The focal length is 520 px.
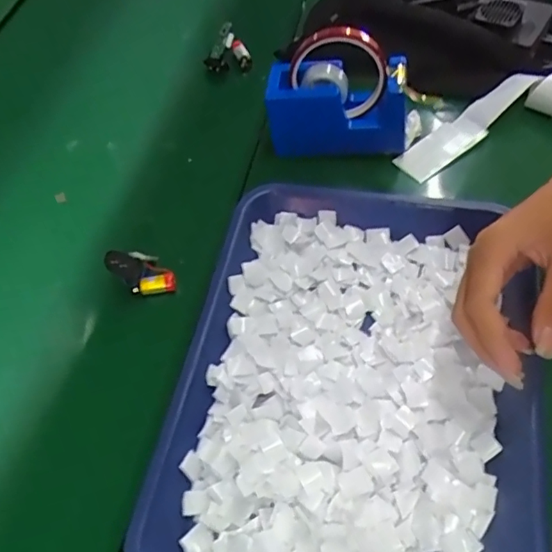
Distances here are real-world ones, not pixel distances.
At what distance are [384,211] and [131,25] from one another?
31.3 centimetres

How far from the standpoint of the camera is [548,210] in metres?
0.326

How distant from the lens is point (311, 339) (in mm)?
410

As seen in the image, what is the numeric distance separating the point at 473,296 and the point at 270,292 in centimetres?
17.1

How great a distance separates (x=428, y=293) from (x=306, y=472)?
17.8 cm

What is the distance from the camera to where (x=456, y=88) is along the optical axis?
54.4 centimetres

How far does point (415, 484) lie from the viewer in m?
0.342

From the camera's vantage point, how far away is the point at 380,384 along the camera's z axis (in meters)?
0.381

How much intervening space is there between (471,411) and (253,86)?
0.524 m

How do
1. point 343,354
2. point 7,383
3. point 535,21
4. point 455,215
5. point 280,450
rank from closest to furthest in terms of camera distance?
point 280,450, point 343,354, point 455,215, point 535,21, point 7,383

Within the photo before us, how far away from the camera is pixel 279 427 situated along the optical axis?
1.215 ft

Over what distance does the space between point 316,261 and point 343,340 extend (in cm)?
8.1

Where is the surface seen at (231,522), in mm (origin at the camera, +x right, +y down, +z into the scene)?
(-31, 168, 352)

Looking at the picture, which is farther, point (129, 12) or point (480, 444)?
point (129, 12)

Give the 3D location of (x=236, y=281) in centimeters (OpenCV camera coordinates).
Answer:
(-3.4, 0.4, 43.4)

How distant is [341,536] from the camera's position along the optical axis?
13.15 inches

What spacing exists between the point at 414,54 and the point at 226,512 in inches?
19.48

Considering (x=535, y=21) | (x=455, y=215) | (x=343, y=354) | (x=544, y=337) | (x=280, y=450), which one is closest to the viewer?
(x=544, y=337)

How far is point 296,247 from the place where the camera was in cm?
46.2

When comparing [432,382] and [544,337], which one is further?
[432,382]

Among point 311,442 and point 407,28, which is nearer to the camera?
point 311,442

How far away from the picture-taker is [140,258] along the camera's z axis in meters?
0.453

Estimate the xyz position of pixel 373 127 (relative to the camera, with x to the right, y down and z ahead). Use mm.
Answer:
(93, -141, 491)
